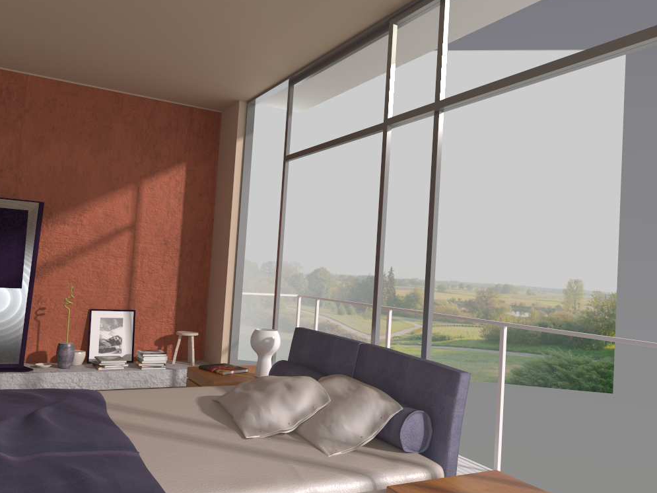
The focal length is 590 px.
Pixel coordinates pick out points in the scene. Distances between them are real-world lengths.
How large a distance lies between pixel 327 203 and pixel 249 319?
565 centimetres

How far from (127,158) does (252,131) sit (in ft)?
4.53

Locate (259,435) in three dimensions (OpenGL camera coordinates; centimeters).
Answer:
(-32, -87, -270)

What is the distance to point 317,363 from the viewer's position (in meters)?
3.68

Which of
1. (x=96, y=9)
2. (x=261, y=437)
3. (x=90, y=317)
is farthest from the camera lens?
(x=90, y=317)

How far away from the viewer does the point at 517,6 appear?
151 inches

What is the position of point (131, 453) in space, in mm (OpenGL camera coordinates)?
(-782, -820, -2323)

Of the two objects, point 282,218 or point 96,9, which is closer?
point 96,9

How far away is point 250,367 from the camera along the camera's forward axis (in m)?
4.62

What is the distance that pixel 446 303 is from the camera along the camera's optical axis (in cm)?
2239

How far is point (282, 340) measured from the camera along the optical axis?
23427 millimetres

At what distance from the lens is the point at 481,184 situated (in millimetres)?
22418

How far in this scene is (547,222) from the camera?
71.9 ft

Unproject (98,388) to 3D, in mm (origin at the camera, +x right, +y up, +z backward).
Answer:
(-2206, -1356, -5616)

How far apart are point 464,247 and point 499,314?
112 inches

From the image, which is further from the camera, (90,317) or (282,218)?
(90,317)

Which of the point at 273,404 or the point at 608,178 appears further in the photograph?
the point at 608,178

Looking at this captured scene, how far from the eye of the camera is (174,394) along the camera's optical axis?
349cm

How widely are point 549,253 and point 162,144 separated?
18382mm

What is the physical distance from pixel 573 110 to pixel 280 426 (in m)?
22.2

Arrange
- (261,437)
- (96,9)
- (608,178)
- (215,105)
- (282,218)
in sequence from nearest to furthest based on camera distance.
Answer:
(261,437) → (96,9) → (282,218) → (215,105) → (608,178)

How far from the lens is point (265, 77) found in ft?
18.2

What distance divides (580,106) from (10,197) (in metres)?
21.0
